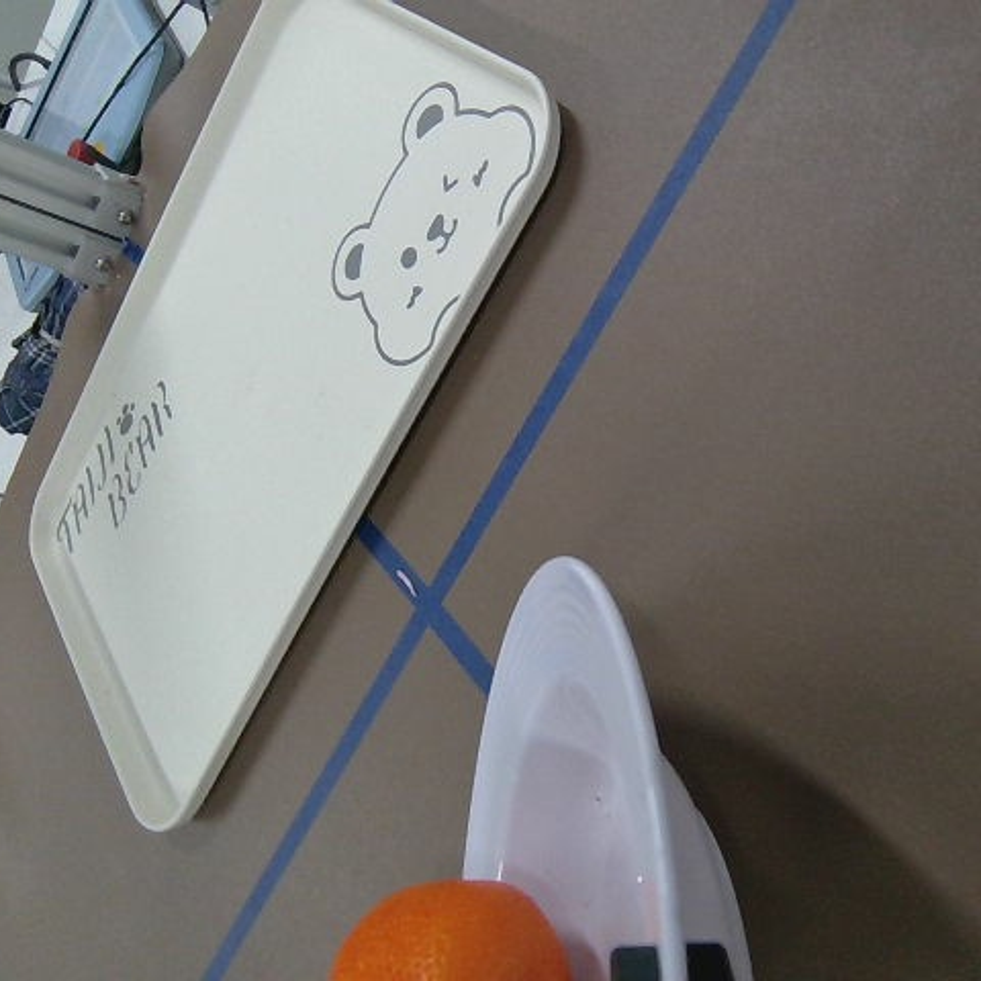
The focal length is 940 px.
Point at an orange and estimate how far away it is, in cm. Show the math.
Pixel: (436, 930)
Endpoints: (352, 930), (552, 930)
Size in pixels = 552 − 352 = 200 px
True size ≈ 4.9 cm
Depth = focal length × true size ÷ size in pixels = 940 × 4.9 ÷ 200 = 23.0 cm
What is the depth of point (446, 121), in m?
0.402
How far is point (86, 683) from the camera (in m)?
0.500
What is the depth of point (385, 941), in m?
0.220
